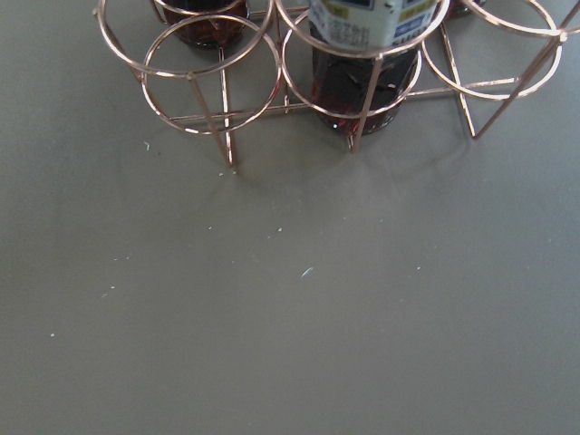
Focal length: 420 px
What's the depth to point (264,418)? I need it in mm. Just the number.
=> 264
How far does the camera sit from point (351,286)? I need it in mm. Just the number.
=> 284
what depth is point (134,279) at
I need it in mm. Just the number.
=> 290
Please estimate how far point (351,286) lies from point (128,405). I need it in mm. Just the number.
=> 163
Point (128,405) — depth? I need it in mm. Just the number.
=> 269
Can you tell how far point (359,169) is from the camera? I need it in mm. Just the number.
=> 306
